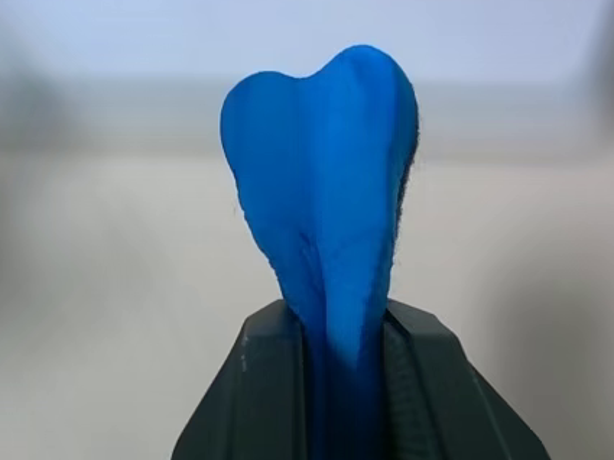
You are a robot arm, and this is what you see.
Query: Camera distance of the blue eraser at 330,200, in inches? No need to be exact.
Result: Roughly 4 in from the viewpoint.
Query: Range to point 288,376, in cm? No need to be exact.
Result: The camera is 7 cm from point 288,376.
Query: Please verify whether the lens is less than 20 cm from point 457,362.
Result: yep
